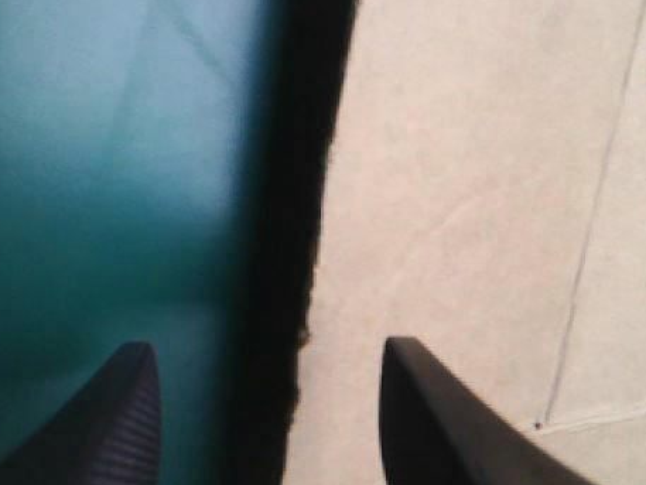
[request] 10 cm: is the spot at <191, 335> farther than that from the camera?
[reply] Yes
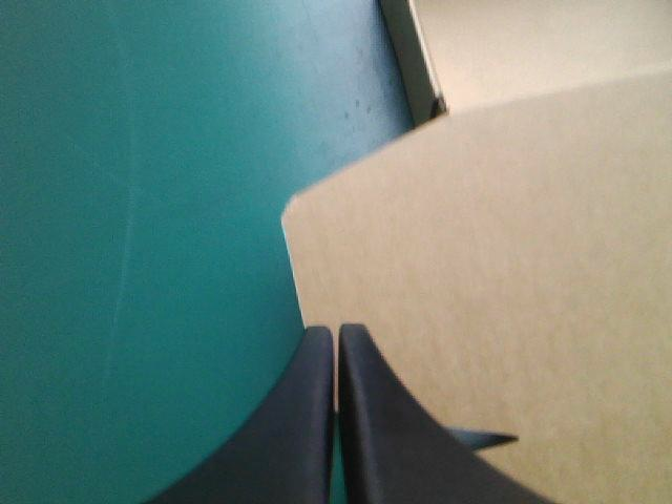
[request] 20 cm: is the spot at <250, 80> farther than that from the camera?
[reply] Yes
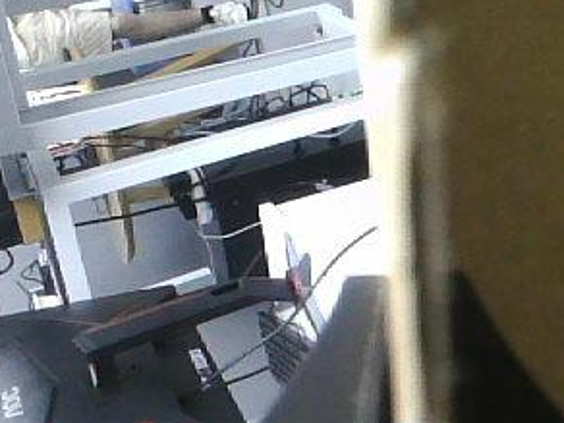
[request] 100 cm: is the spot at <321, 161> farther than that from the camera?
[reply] Yes
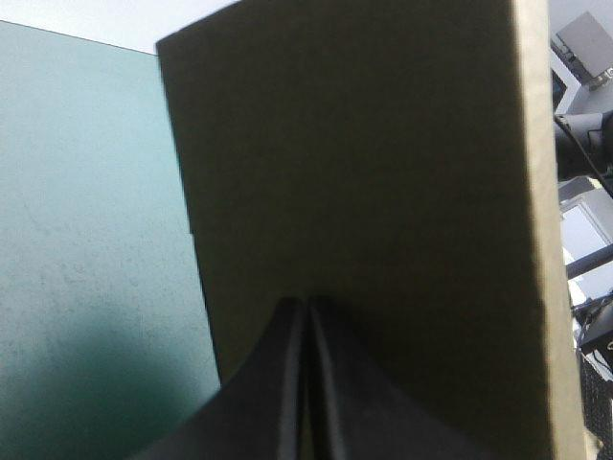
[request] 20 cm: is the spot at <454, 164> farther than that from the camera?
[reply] No
